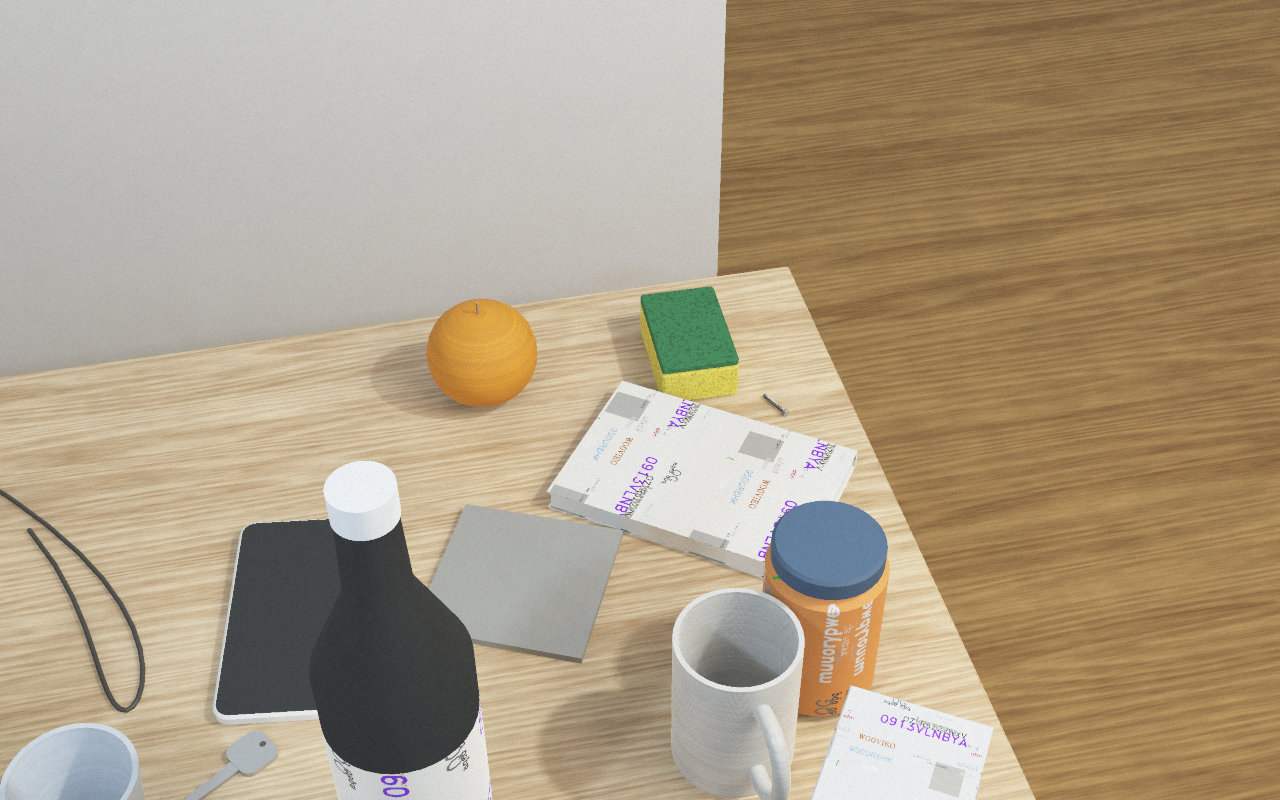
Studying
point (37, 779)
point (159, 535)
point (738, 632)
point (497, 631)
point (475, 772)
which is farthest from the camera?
point (159, 535)

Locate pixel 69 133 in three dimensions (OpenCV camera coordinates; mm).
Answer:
(-473, -221, 1312)

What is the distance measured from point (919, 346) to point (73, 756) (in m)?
1.485

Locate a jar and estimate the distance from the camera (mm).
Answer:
(831,596), 857 mm

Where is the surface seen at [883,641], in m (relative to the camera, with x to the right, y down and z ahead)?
(0.150, 0.149, 0.973)

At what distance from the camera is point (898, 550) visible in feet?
3.372

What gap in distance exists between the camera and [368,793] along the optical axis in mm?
743

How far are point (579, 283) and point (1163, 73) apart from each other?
1.506 metres

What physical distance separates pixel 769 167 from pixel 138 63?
1311 millimetres

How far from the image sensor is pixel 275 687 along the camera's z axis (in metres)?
0.940

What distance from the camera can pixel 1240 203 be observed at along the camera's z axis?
2.365 meters

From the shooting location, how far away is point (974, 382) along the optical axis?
2077mm

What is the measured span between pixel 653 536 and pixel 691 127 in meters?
0.530

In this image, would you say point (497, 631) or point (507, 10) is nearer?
point (497, 631)

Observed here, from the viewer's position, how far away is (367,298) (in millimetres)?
1492

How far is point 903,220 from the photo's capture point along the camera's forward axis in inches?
92.11

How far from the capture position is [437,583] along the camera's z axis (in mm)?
1003

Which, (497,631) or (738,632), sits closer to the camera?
(738,632)

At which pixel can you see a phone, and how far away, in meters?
(275, 621), 0.977 meters
